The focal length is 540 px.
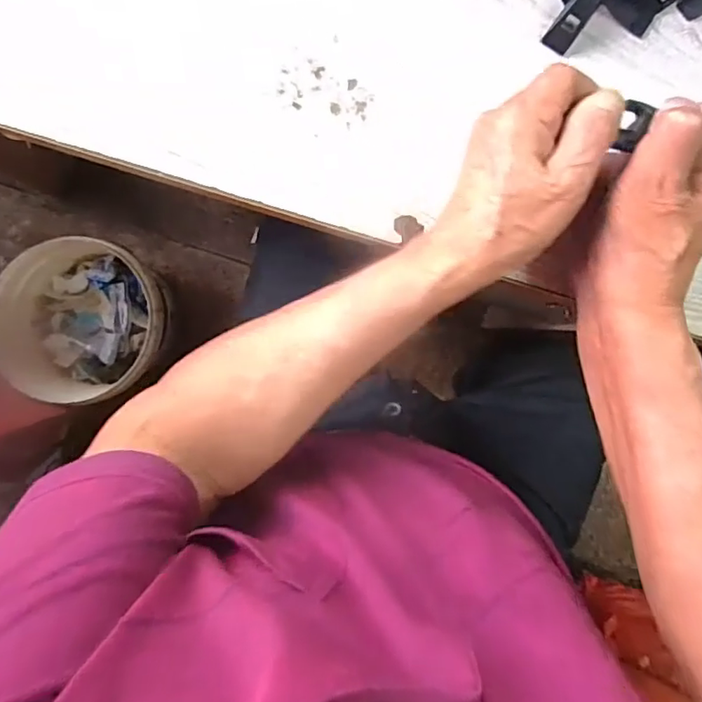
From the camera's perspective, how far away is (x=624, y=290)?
293 mm

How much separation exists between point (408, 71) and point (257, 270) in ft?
1.023

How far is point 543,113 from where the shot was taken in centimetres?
26.7

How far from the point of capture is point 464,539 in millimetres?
337

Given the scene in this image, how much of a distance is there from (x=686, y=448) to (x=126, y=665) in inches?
10.71

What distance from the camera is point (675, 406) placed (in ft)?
0.966

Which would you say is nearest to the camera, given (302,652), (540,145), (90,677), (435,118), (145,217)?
(90,677)

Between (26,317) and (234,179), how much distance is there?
2.526ft

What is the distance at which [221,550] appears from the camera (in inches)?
11.66

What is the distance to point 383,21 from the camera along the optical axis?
345mm

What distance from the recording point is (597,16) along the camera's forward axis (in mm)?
351

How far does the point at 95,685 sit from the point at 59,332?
0.963m

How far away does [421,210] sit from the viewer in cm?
34.9

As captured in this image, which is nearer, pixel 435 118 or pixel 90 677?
pixel 90 677

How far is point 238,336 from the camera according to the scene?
32.5 cm

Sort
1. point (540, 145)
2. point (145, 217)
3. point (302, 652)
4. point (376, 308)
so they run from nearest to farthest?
point (302, 652), point (540, 145), point (376, 308), point (145, 217)

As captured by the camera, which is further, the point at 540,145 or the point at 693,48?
the point at 693,48

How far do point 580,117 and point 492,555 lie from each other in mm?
242

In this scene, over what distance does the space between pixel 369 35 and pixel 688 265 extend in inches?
9.50

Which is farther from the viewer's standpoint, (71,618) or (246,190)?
(246,190)

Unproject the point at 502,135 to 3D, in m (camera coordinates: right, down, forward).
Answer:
(0.078, -0.113, 0.270)

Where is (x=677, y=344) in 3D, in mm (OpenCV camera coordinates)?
(167, -6, 289)

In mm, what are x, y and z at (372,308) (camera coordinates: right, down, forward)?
(12, -27, 307)
